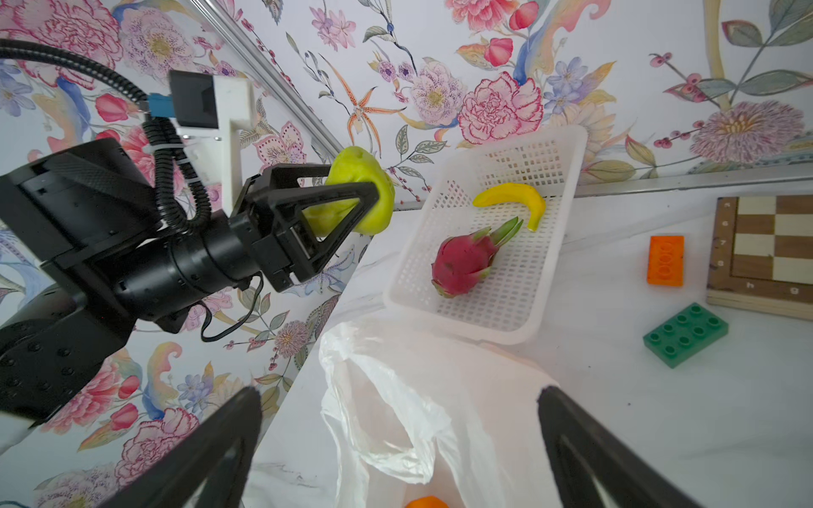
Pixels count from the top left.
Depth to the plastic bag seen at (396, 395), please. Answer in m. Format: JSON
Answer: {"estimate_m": 0.185}
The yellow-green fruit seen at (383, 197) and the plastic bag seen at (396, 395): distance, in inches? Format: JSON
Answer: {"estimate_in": 5.4}
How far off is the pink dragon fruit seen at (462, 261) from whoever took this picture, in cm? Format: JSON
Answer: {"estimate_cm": 46.1}
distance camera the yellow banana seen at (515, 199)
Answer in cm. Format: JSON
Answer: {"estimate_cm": 54.6}
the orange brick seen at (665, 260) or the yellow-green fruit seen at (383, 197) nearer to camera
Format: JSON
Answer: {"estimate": "yellow-green fruit"}
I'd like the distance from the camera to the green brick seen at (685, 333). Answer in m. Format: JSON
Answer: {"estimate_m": 0.299}
